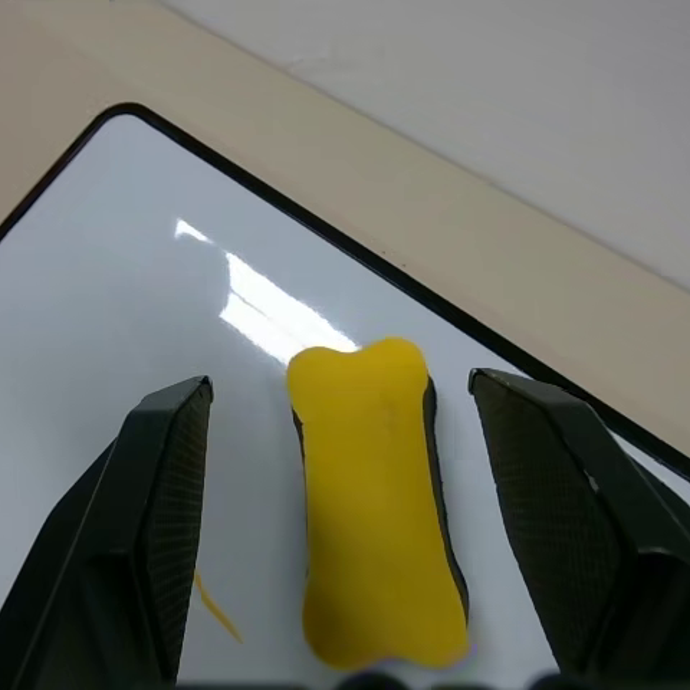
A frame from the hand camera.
the yellow eraser span (meters)	0.072
the yellow eraser est. width (meters)	0.032
the yellow eraser depth (from camera) (meters)	0.132
